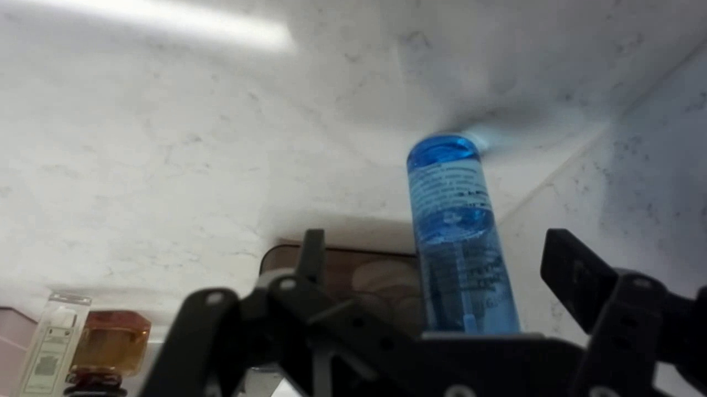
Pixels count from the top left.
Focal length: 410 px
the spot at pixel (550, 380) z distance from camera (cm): 8.3
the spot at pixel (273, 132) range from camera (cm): 16.0
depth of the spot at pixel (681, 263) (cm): 14.0
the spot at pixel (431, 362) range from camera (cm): 7.6
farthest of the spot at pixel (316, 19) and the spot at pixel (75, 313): spot at pixel (75, 313)
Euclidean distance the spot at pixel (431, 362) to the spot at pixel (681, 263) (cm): 11.7
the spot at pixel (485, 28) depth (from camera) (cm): 12.5
